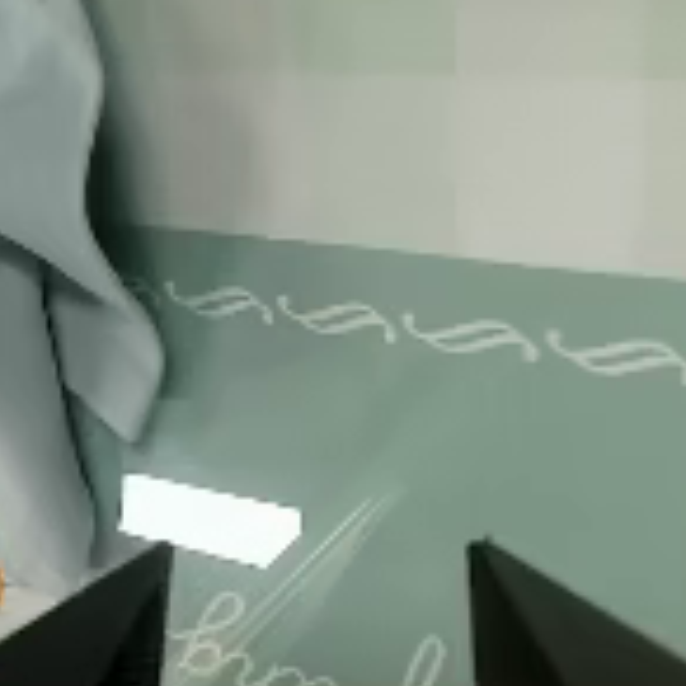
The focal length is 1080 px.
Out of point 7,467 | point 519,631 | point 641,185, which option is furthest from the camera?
point 7,467

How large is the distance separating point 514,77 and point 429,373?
0.077 m

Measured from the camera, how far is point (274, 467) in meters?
0.307

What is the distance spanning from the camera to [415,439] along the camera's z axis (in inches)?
11.01

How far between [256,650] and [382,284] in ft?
0.454

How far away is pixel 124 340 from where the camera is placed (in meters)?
0.293

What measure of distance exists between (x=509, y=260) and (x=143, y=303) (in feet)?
0.367

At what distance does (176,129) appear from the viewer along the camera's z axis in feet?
0.910

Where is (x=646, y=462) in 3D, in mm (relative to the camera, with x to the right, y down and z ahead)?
(70, 28, 252)

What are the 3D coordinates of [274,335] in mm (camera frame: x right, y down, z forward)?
(-18, -2, 288)

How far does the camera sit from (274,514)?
0.314 metres

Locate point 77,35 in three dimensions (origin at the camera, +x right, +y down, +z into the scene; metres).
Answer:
(-0.065, -0.076, 0.264)

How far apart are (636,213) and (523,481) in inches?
2.96

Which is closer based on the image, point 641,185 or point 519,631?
point 519,631

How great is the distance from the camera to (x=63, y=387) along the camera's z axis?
0.333 m

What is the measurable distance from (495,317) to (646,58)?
0.068 metres

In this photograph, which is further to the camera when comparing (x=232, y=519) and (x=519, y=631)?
(x=232, y=519)

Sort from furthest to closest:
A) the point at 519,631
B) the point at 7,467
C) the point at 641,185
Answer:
the point at 7,467 → the point at 641,185 → the point at 519,631

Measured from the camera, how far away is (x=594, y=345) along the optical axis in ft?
0.809

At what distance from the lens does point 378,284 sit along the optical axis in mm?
267

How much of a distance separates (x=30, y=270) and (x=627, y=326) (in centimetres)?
16.4

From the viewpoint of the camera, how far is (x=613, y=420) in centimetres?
25.2
